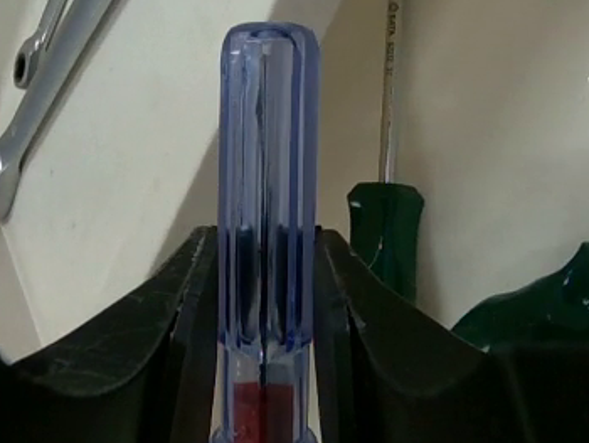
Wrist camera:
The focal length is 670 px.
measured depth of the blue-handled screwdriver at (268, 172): 13.1 cm
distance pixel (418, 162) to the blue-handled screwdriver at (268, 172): 10.1 cm
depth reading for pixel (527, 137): 19.2 cm
